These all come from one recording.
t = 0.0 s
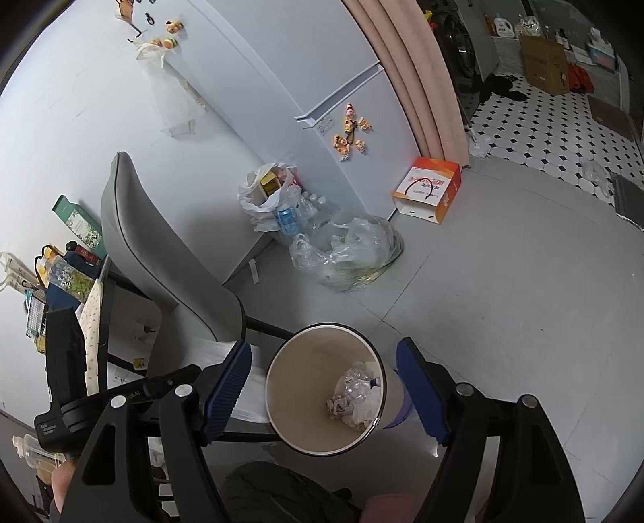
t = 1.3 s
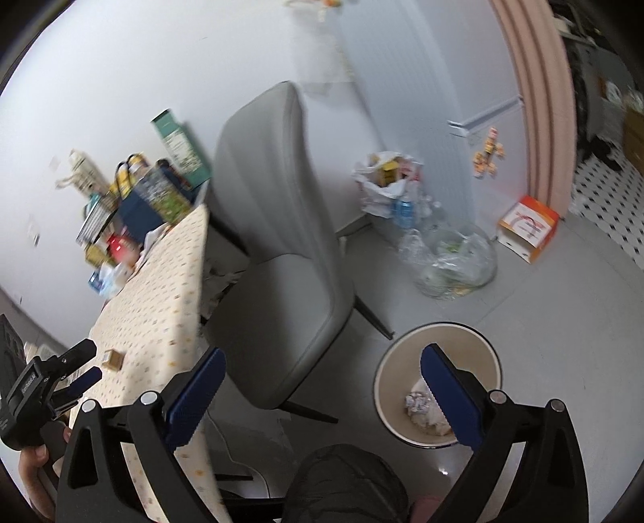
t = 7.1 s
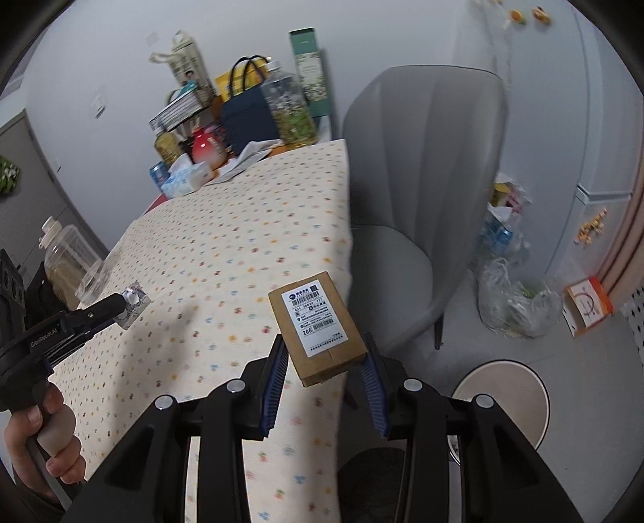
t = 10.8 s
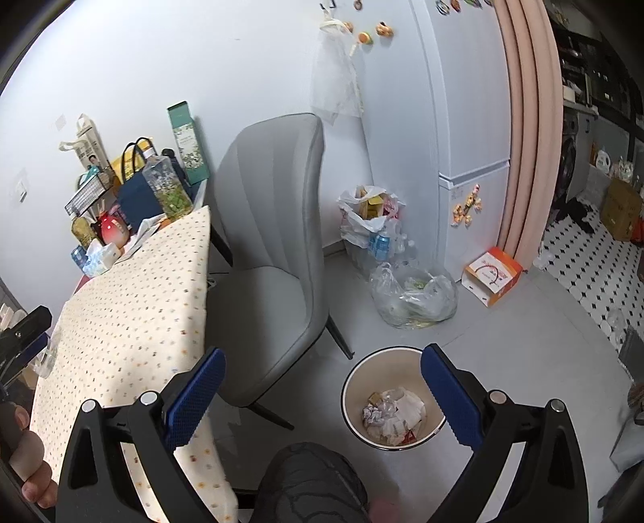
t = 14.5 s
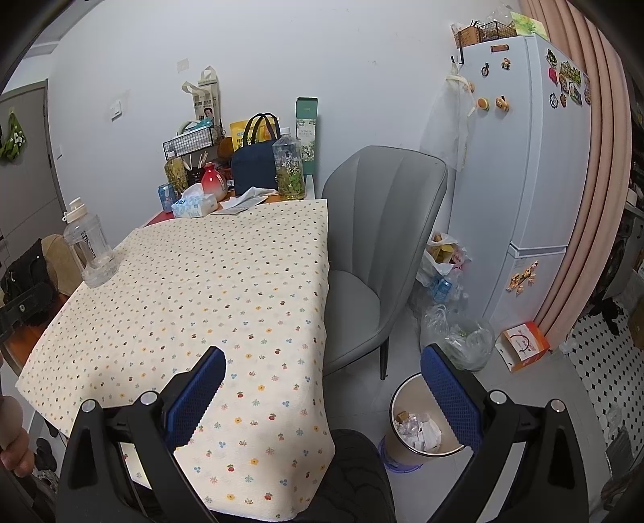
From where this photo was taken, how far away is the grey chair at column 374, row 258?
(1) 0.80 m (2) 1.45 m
(1) 0.80 m
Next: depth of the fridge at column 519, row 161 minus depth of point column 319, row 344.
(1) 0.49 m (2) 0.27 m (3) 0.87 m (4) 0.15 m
(2) 0.27 m
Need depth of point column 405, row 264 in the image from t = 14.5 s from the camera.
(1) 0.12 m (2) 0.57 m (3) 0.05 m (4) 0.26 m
(2) 0.57 m
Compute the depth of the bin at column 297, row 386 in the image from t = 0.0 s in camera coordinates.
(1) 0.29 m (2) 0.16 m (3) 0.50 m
(3) 0.50 m
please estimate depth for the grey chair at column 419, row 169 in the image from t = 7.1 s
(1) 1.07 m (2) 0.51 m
(2) 0.51 m
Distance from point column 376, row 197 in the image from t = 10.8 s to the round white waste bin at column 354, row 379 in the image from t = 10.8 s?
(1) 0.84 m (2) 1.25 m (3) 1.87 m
(1) 0.84 m
